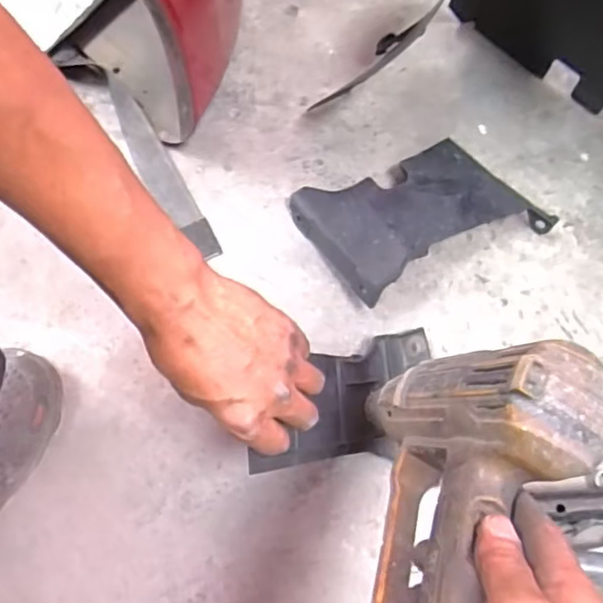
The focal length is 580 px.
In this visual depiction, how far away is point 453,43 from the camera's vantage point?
2.248ft

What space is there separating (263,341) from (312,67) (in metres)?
0.44

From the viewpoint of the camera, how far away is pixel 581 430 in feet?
0.96

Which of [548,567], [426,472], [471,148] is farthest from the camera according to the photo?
[471,148]

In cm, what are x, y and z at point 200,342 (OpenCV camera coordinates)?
(-6.1, 2.4, 35.0)

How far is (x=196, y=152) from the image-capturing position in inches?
25.34

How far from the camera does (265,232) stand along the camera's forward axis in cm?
61.1

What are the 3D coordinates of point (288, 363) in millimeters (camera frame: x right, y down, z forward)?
(-8, 39, 367)

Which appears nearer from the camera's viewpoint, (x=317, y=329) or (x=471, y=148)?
(x=317, y=329)

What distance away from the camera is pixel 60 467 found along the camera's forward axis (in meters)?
0.53

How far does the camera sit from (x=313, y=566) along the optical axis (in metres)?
0.51

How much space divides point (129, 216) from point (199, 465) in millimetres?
298

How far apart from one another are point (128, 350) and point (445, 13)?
0.53 metres

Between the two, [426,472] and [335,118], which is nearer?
[426,472]

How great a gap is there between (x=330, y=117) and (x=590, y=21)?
0.907 ft

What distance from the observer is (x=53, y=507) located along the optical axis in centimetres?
51.7

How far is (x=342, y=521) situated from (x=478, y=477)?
0.24 metres

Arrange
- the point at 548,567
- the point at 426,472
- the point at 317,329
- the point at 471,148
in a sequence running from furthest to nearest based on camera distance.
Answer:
the point at 471,148
the point at 317,329
the point at 426,472
the point at 548,567

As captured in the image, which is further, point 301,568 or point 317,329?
point 317,329

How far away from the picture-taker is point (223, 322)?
0.35 meters

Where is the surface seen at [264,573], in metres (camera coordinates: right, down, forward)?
(-0.032, 0.235, 0.504)

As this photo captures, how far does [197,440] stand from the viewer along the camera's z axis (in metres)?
0.54

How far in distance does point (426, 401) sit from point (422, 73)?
0.46m
